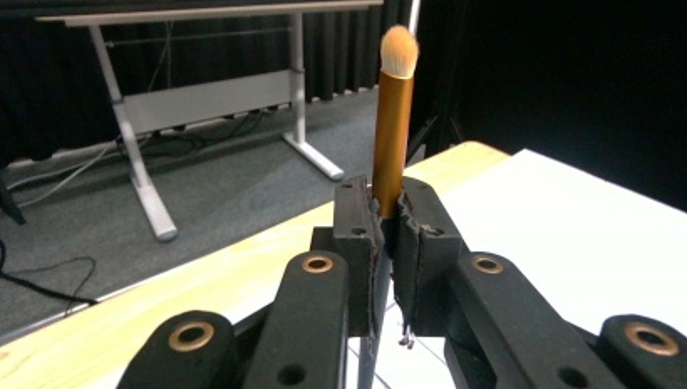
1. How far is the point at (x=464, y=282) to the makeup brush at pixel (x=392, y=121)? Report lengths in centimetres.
4 cm
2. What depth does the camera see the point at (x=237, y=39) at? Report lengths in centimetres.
186 cm
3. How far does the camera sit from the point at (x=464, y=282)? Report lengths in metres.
0.07 m
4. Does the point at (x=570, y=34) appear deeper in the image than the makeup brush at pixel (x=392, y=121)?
yes
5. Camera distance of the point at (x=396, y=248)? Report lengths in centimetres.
9 cm
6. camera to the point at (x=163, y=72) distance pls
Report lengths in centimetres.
174 cm
